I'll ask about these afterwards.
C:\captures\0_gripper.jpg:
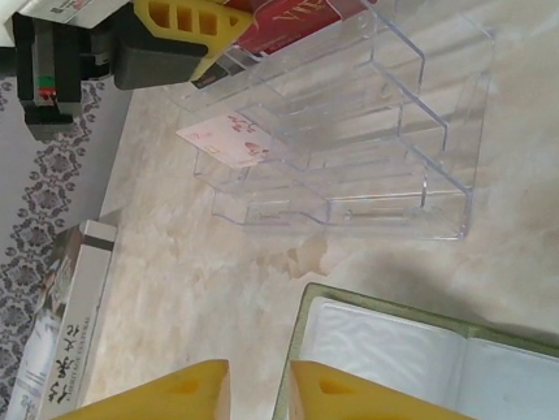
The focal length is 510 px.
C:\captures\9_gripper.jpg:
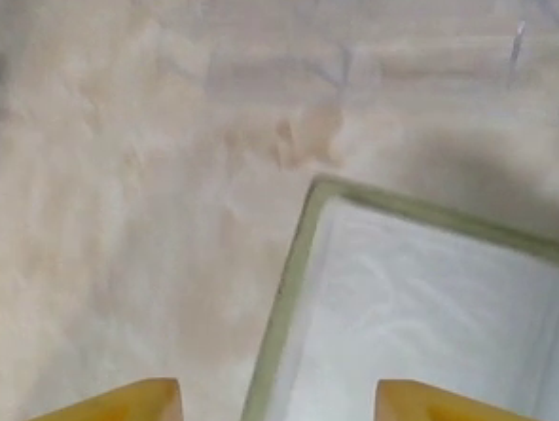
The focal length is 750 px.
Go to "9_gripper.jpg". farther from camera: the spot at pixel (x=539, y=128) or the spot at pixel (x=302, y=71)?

The spot at pixel (x=302, y=71).

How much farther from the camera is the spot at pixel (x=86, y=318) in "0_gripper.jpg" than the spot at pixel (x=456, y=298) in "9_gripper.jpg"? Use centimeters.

41.4cm.

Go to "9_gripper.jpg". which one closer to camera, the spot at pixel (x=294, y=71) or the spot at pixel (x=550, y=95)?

The spot at pixel (x=550, y=95).

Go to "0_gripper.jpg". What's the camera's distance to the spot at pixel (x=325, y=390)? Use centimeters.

7.9cm.

